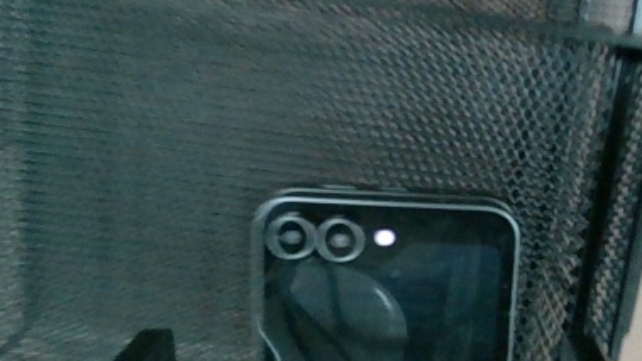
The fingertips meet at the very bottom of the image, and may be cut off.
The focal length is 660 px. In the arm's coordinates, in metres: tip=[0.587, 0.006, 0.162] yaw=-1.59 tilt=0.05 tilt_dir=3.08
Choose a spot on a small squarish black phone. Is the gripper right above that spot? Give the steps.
Small squarish black phone: at (388, 333)
Going straight down, the gripper lands at: (379, 307)
Gap right in the image ≈ 0.002 m
Gap up in the image ≈ -0.008 m
Image right, in the arm's axes = (cos(yaw), sin(yaw)) = (cos(-1.59), sin(-1.59)) = (-0.019, -1.000)
Image up, in the arm's axes = (-sin(yaw), cos(yaw)) = (1.000, -0.019)
Move = gap right × image right + gap up × image up = 0.002 × (-0.019, -1.000) + (-0.008) × (1.000, -0.019) = (-0.008, -0.002) m
Goal = tip + move = (0.587, 0.006) + (-0.008, -0.002) = (0.579, 0.004) m
Length of the move = √((-0.008)² + (-0.002)²) = 0.008 m
Lined up (within 0.02 m)? 0.008 < 0.02, so yes
